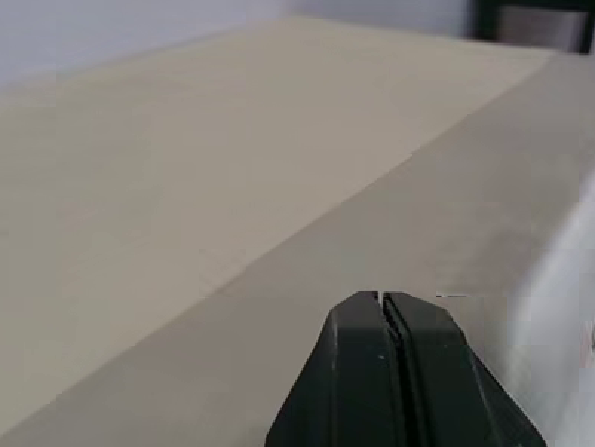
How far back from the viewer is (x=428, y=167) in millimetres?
390

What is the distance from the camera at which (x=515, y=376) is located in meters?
0.09

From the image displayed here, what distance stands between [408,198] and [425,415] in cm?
29.5

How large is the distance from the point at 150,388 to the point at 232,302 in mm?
59

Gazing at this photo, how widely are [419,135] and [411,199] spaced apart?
0.374ft

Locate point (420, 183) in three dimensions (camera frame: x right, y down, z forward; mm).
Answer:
(77, -25, 368)

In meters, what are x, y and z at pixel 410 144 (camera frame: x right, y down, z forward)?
(0.082, -0.056, 0.427)

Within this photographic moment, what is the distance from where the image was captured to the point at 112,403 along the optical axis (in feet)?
0.68

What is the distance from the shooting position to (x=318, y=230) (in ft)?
1.04

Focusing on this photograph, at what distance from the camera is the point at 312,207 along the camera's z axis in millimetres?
344

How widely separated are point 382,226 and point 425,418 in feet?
0.86

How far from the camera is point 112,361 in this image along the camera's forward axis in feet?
0.75

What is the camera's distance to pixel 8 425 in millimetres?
201

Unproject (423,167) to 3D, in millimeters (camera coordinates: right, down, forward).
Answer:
(84, -37, 390)

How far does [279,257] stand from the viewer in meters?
0.29

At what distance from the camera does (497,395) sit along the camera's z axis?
0.07 m
